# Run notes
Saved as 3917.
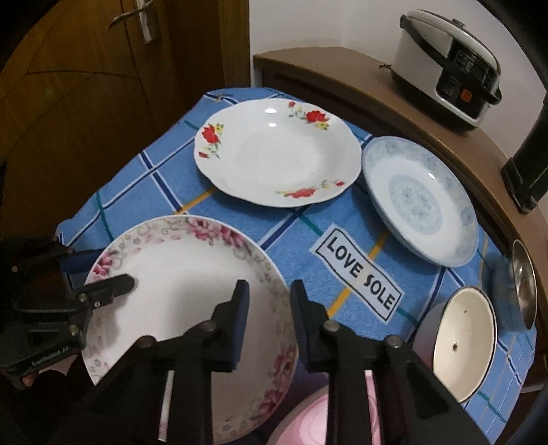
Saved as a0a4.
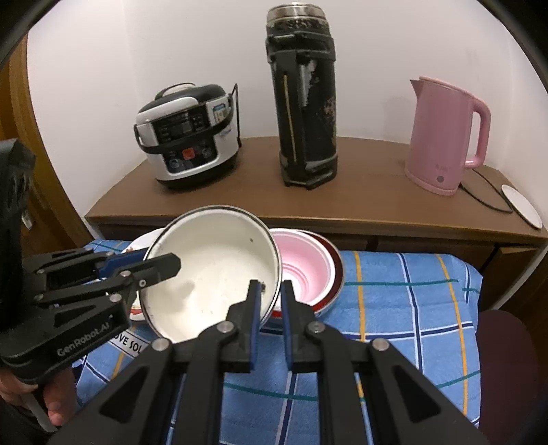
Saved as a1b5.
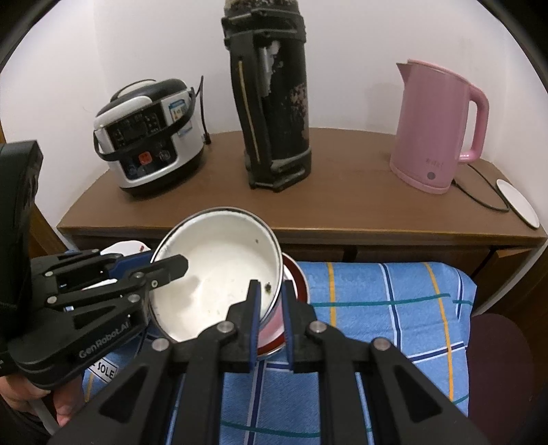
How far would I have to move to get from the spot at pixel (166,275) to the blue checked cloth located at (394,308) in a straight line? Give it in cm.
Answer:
~25.6 cm
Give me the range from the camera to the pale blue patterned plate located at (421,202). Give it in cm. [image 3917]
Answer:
~19.1 cm
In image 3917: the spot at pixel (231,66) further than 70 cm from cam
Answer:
no
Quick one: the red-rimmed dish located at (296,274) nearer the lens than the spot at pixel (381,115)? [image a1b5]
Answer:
yes
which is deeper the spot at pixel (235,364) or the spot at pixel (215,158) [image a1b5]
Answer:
the spot at pixel (215,158)
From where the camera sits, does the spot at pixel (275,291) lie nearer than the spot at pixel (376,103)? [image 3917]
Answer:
yes
